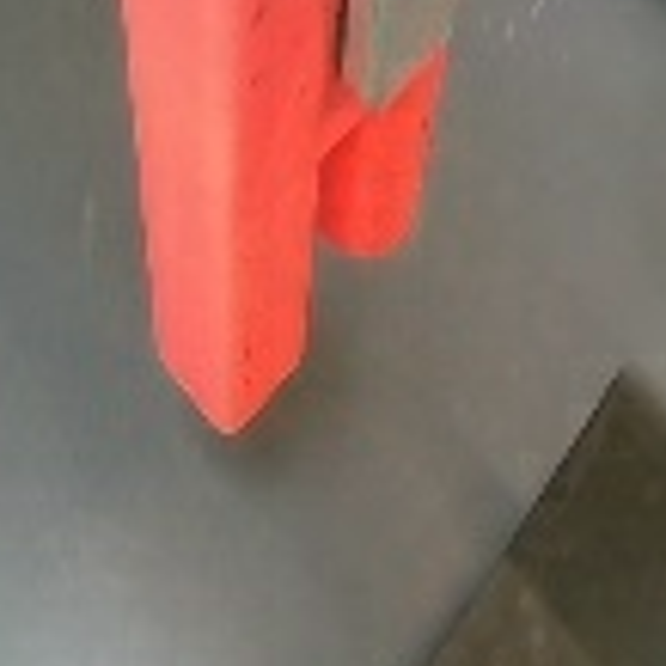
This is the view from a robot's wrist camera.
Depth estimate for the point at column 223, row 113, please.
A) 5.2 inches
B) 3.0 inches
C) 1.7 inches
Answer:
A
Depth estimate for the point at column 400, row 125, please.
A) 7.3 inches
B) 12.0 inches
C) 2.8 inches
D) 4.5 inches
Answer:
A
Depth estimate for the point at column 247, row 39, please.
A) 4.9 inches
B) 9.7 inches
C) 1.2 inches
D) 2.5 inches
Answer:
A
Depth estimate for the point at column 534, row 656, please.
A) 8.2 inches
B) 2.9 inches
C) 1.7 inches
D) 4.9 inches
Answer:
A
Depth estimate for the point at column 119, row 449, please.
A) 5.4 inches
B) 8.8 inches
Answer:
B
